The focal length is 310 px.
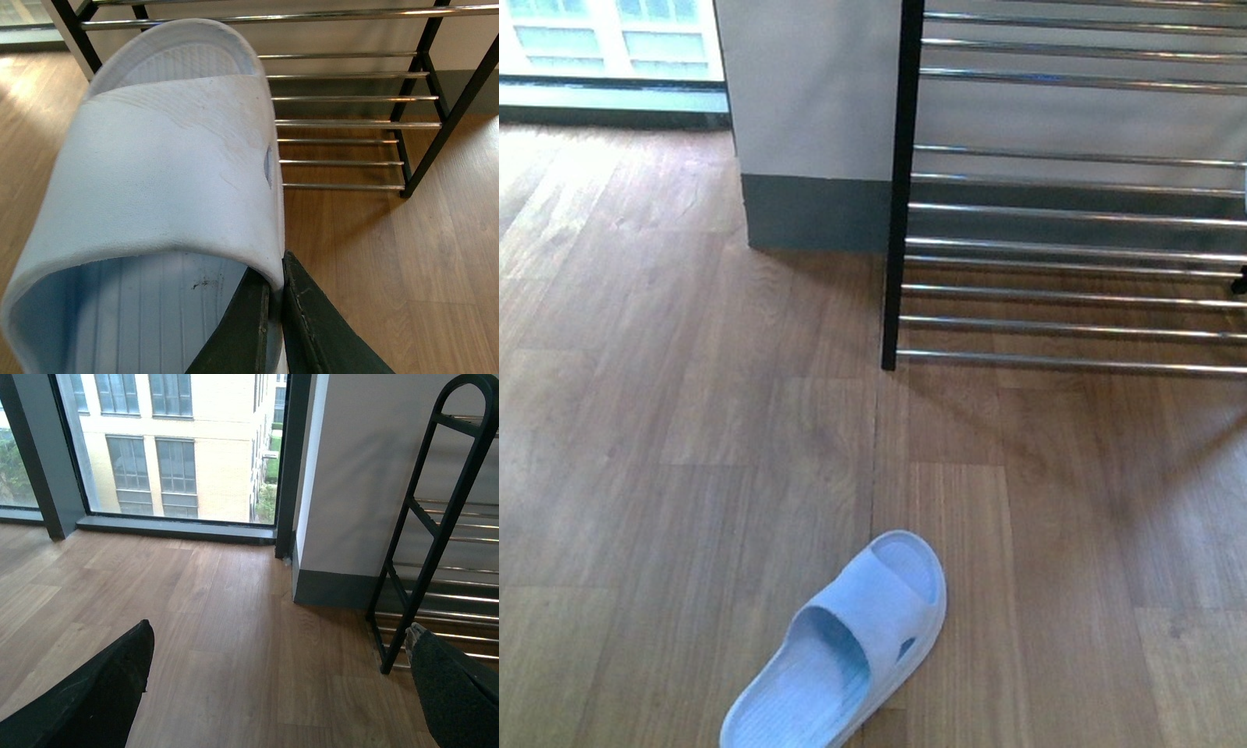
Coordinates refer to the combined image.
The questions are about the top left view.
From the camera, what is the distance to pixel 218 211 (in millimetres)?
79

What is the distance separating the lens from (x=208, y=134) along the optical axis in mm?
94

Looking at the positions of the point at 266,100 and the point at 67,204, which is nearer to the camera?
the point at 67,204

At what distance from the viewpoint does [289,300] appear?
7.7 cm

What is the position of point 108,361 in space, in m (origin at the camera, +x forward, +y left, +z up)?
(0.117, 0.054, -0.065)

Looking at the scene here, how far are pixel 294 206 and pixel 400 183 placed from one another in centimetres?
21.7

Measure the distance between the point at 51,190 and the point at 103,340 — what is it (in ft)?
0.211

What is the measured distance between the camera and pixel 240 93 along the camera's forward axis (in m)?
0.111

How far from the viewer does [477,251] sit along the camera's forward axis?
0.537 meters

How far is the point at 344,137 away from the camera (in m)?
0.688

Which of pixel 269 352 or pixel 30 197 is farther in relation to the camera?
pixel 30 197

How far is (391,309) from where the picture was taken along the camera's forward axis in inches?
19.61

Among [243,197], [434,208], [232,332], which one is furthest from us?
[434,208]

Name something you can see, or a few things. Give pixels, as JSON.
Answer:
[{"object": "shoe rack", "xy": [343, 97]}]

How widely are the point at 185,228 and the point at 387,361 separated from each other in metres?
0.510

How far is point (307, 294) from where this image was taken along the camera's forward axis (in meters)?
0.074

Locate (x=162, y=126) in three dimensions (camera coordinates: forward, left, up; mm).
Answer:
(95, 26, 20)

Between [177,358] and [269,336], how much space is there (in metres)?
0.055
